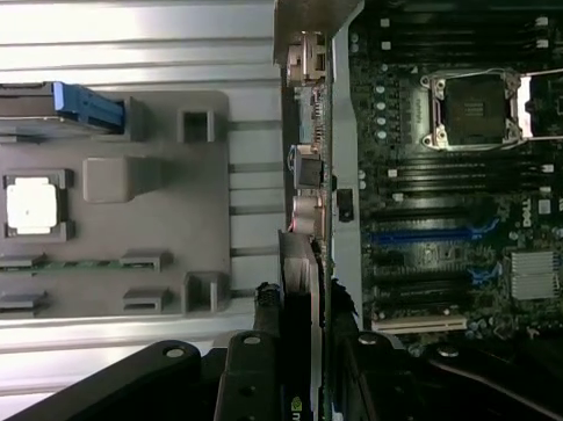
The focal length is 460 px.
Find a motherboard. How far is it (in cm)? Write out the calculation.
Location: (485, 111)
Edge pixels: (475, 338), (488, 13)
Size in the image = √((488 - 475)² + (338 - 13)²) = 325 px
True size ≈ 30.5 cm
Distance = focal length × true size / size in the image = 460 × 30.5 / 325 = 43.2 cm
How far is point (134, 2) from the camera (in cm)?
42.8
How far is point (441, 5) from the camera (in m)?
0.416
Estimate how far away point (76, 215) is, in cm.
42.0
